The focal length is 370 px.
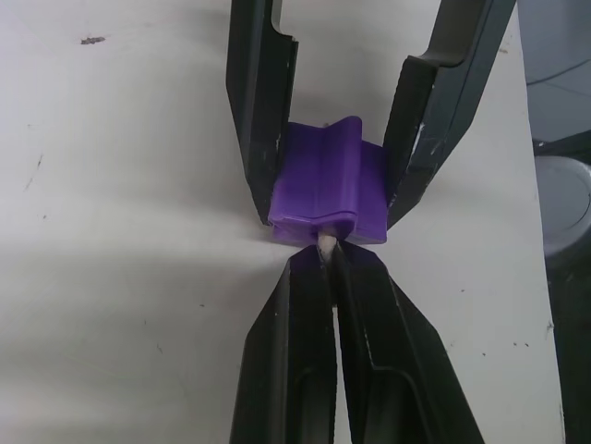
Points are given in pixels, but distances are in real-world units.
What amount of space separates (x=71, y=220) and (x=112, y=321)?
0.03 metres

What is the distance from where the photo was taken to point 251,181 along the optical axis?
93 mm

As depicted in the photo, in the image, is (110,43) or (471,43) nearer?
(471,43)

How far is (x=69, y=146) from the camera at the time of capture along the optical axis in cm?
11.3

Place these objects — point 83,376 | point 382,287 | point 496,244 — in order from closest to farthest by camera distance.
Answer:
point 382,287 → point 83,376 → point 496,244

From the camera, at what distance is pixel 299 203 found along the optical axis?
0.295 ft

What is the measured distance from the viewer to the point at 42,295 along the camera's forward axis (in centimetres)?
9.9

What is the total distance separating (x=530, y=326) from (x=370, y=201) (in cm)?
7.5

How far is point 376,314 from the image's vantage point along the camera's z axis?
6.6 cm

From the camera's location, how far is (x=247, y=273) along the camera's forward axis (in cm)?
10.8

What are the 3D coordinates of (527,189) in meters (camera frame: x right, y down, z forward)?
(0.088, -0.012, 0.136)

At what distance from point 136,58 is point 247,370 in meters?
0.12

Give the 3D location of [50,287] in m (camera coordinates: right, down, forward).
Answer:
(-0.068, 0.019, 0.100)

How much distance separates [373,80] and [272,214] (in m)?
0.08

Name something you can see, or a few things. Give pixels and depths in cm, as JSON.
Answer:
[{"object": "purple block", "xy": [329, 190], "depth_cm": 8.9}]

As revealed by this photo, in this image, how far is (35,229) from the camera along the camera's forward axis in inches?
4.10

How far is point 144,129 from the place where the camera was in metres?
0.12

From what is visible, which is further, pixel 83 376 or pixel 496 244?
pixel 496 244
